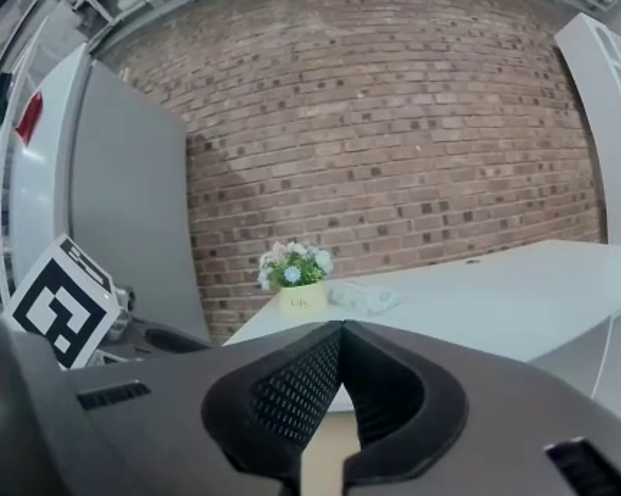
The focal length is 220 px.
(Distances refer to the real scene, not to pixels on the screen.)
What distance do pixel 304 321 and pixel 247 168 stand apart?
63.8 centimetres

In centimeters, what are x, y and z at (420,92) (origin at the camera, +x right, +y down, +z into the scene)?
(44.1, -64.1, 67.8)

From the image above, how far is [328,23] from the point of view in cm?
69.0

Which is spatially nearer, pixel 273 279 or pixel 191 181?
pixel 273 279

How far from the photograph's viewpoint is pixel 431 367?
0.205 ft

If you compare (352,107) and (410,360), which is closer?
(410,360)

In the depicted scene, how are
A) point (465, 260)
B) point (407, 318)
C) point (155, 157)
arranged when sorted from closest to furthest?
point (407, 318) → point (155, 157) → point (465, 260)

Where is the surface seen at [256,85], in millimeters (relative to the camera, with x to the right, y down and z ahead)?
(-264, -691, 792)

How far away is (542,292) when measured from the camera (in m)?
0.32

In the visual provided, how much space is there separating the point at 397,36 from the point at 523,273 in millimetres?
1097

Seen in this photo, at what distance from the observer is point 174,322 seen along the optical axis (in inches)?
29.14

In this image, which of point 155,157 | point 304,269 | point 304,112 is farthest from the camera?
point 304,112

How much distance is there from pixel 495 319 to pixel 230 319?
3.145 ft

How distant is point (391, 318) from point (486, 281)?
312 millimetres

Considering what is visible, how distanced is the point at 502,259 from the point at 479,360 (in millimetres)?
827

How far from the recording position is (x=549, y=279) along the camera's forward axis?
0.35m

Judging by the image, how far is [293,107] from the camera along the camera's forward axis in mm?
781

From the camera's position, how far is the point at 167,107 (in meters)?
0.88

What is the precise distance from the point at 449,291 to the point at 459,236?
36.3 cm

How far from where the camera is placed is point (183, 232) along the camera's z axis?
822mm

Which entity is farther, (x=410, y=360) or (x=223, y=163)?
(x=223, y=163)

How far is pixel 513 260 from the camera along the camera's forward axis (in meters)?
0.56

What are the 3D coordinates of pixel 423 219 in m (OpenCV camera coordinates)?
(0.434, -0.103, 0.760)
